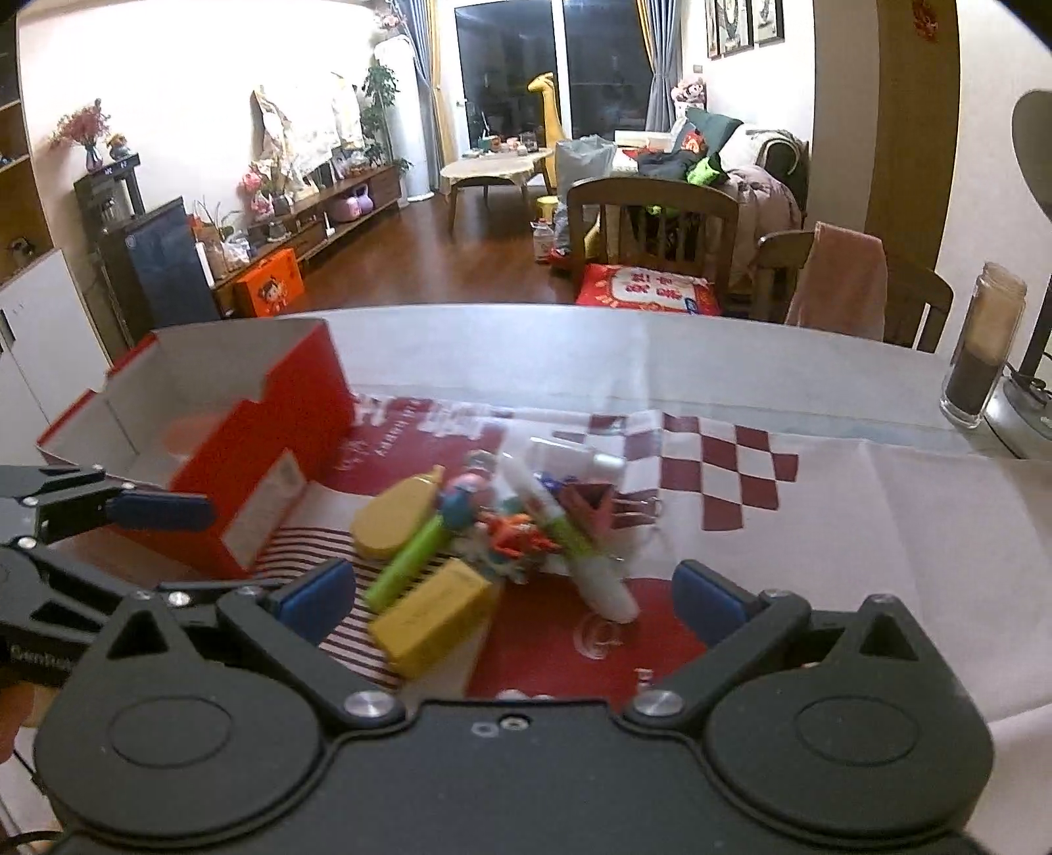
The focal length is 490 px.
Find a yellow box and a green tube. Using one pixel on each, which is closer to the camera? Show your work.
Yellow box: at (440, 613), depth: about 26.1 cm
Green tube: at (414, 556), depth: about 31.4 cm
Depths: 26.1 < 31.4
Closer to the camera: yellow box
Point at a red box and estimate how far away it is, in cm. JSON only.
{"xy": [239, 414], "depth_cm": 30.5}
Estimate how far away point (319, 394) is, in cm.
39.4
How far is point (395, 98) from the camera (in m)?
3.637
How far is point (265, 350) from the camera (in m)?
0.429
